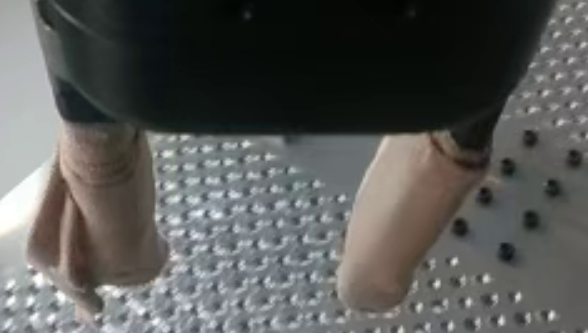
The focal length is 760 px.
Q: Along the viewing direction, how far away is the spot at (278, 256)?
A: Somewhere near 47.5 centimeters.
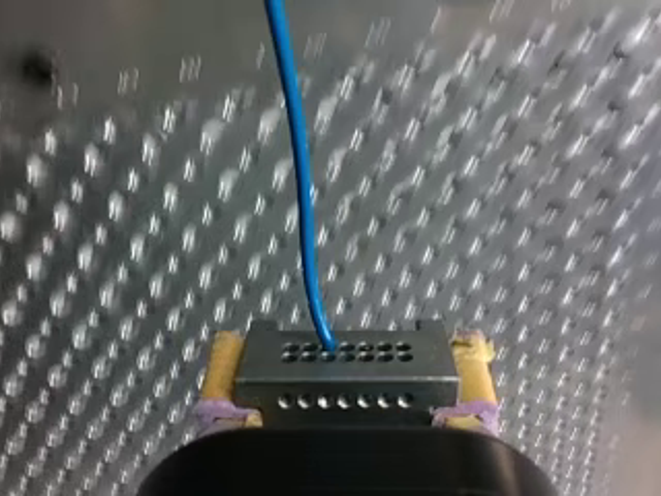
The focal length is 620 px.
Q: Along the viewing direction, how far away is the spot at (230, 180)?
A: Somewhere near 22.1 centimeters.
